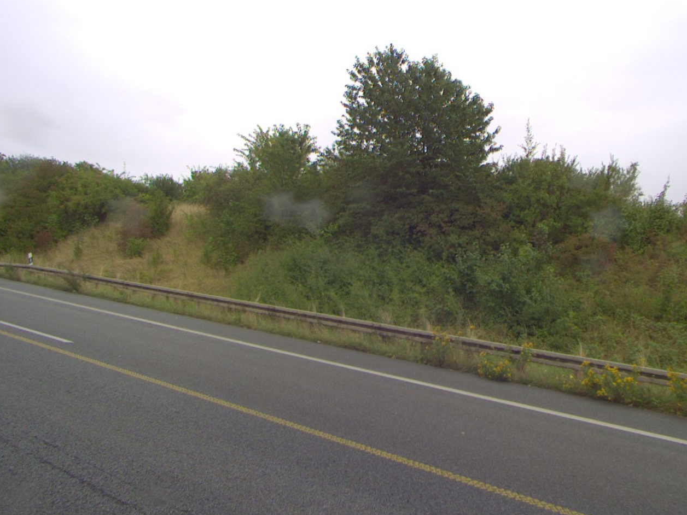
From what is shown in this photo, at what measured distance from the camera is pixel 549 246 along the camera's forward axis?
20254 mm

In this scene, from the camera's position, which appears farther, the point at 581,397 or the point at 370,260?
the point at 370,260

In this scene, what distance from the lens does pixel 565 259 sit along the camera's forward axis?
19082 mm

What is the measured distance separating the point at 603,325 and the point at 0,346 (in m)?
14.3

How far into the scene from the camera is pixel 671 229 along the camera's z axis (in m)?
19.4

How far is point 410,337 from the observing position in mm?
14074

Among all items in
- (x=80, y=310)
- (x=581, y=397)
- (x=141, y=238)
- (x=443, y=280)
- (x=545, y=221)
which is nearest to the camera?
(x=581, y=397)

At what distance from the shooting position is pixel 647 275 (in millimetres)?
17068

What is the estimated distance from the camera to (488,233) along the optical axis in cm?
2168

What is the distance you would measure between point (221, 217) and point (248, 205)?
2.13m

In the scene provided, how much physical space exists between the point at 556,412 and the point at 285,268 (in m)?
15.6

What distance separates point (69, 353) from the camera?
8740mm

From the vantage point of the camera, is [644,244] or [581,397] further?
[644,244]

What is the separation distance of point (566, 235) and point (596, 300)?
5.25 m

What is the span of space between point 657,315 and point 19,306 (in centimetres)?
1793

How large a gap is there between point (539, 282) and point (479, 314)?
7.06 ft

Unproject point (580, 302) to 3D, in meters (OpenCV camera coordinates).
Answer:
(7.49, 1.35, 16.35)

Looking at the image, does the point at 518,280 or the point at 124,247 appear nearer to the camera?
the point at 518,280

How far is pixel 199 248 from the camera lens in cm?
3075

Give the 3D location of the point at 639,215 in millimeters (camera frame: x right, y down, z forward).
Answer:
(11019, -1529, 19223)

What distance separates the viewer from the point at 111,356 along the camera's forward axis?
8.92 meters

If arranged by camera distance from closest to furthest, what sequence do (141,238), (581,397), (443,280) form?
(581,397) < (443,280) < (141,238)

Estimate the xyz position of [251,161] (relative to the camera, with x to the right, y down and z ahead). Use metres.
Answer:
(-5.68, -5.75, 35.32)
